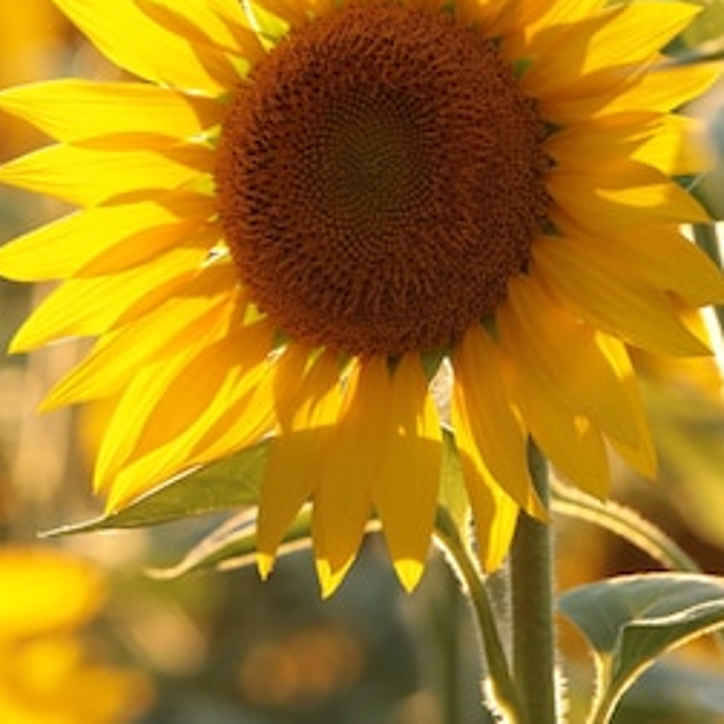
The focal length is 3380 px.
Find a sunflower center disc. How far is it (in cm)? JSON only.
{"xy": [380, 179], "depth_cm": 81.3}
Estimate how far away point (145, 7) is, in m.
0.82
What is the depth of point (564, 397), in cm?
76.7
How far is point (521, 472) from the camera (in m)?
0.76
